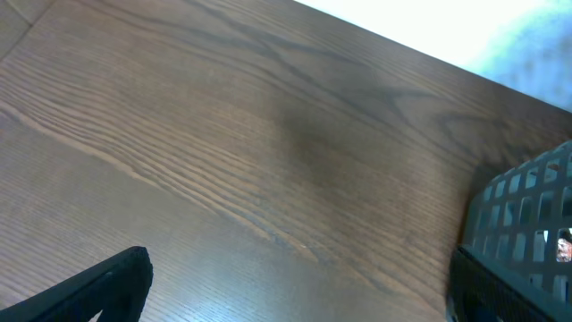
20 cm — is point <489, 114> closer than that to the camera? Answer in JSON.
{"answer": false}
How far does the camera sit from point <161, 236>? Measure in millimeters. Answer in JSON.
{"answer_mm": 354}
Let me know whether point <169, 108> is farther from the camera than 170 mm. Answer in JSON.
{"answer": true}
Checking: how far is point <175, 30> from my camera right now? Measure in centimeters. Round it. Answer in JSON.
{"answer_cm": 44}
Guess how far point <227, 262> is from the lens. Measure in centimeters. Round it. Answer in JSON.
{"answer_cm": 35}
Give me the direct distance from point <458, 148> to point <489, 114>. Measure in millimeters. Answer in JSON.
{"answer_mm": 80}
